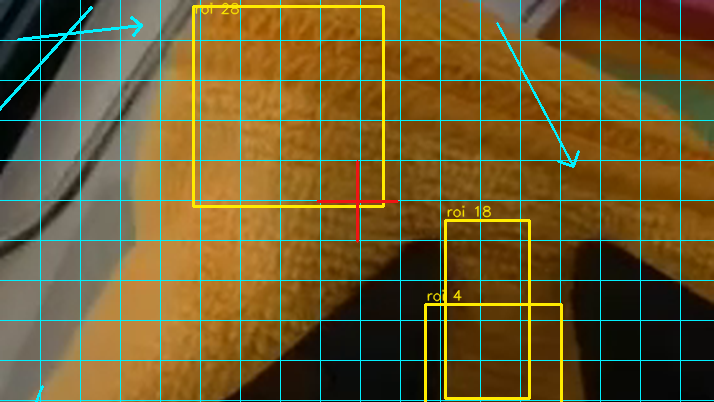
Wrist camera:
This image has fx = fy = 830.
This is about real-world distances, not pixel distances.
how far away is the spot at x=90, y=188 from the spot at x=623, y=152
around 7.3 inches
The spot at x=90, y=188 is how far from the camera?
around 10.0 inches
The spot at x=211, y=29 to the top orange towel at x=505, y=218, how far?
around 1.8 inches
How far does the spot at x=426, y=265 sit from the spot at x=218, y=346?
around 1.1 inches
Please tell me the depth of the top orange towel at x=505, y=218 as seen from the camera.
around 4.2 inches
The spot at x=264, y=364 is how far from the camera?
around 4.1 inches
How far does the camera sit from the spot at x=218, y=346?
around 4.1 inches
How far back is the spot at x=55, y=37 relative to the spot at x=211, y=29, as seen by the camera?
around 7.1 inches
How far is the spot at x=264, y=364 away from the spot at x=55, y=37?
around 8.7 inches
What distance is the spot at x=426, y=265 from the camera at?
around 3.8 inches
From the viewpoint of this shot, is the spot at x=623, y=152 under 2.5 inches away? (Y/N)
N
